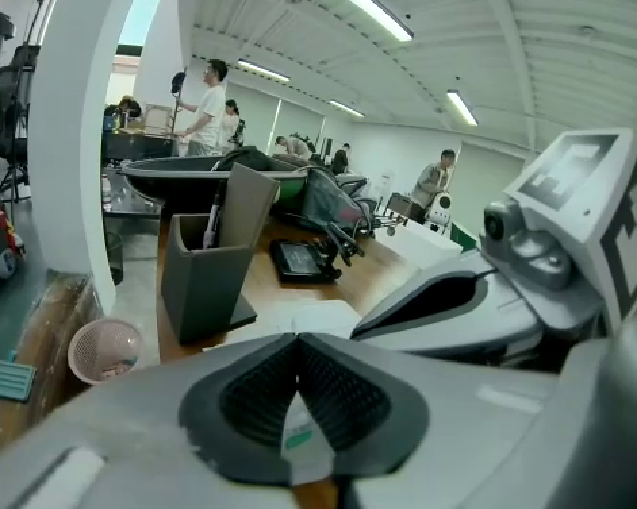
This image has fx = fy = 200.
Tell me the depth offset from the spot at [154, 246] to the spot at [332, 77].
[A] 1.37 meters
[B] 2.06 meters
=> B
For my depth test, please say which of the spot at [231, 134] and the spot at [183, 122] is the farther object.
[A] the spot at [231, 134]
[B] the spot at [183, 122]
=> B
Tell me how far into the scene the spot at [225, 316] sits, measured from the camera.
[A] 0.37 meters
[B] 0.09 meters
[C] 0.18 meters
=> C
Is the spot at [315, 56] less than 1 meter from the camera?
[A] Yes
[B] No
=> B
The spot at [332, 77] to the spot at [185, 290], how far?
[A] 18.13 meters
[B] 4.94 meters
[C] 11.75 meters
[D] 7.62 meters
=> B
